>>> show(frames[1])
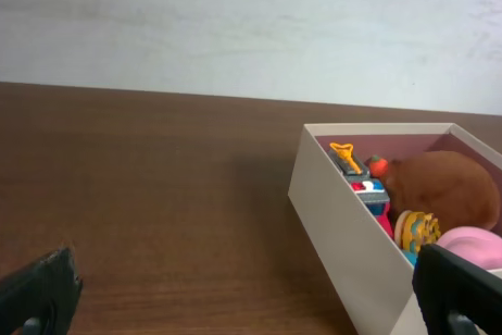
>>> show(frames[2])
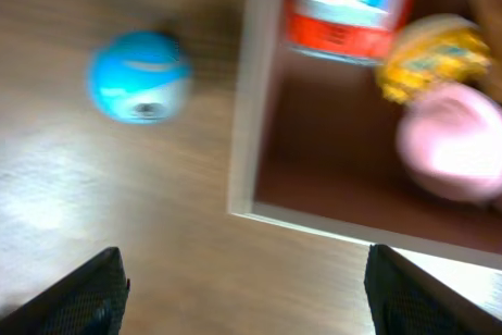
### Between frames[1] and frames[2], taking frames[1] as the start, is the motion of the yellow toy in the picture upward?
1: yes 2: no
1: yes

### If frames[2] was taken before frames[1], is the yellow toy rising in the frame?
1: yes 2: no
2: no

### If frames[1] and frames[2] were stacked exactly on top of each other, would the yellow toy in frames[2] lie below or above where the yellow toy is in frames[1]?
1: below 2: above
2: above

